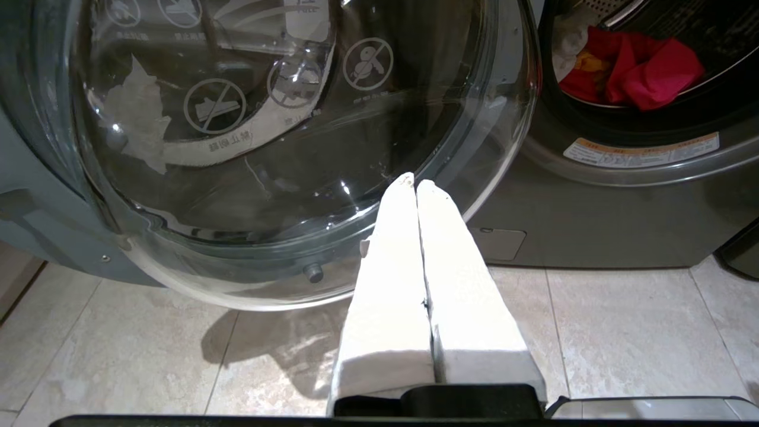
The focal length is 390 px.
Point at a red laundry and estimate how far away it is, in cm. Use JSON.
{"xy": [657, 69], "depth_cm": 62.0}
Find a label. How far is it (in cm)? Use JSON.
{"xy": [596, 155], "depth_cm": 63.5}
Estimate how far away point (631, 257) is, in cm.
82.1
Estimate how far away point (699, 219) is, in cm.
71.6
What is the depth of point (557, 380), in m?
0.727
